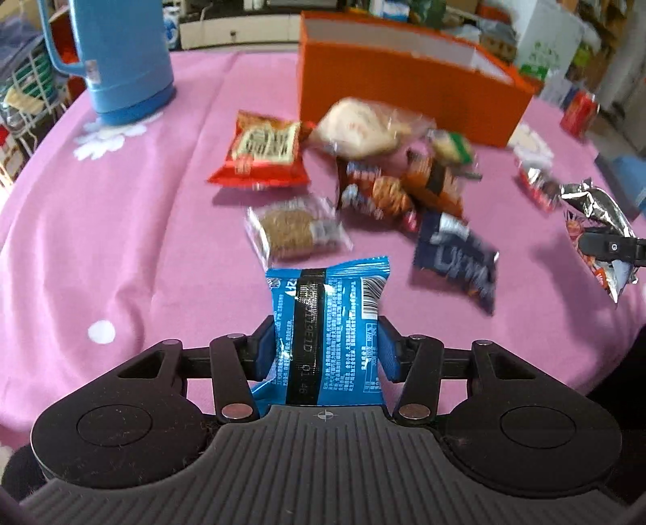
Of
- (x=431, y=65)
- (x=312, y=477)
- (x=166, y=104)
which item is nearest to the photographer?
(x=312, y=477)

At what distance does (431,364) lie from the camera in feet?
0.27

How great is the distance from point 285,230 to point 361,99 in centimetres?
18.0

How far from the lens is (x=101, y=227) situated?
0.22 m

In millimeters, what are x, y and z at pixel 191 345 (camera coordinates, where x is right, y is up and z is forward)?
(-90, -60, 177)

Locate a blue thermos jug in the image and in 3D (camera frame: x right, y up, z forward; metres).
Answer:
(117,57), at (-0.255, 0.237, 0.234)

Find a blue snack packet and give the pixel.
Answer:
(328, 323)

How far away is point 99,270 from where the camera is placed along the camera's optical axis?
0.20 meters

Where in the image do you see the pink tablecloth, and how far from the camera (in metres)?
[121,250], 0.207 metres

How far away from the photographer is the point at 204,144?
0.949 feet

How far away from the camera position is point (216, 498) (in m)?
0.04

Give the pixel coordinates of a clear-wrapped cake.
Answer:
(295, 230)

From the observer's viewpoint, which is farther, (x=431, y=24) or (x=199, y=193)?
(x=431, y=24)

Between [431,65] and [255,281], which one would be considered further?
[431,65]

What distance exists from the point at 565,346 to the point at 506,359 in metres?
0.20

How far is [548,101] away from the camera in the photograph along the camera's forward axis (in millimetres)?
1503

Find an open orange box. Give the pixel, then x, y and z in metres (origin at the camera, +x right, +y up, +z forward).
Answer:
(404, 77), at (0.077, 0.183, 0.266)

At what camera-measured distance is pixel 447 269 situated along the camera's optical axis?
0.666ft

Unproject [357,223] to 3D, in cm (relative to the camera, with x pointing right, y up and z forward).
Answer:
(2.3, 2.6, 24.8)

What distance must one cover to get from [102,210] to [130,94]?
17.0cm

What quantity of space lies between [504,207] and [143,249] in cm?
35.4

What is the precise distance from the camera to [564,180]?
0.35 m
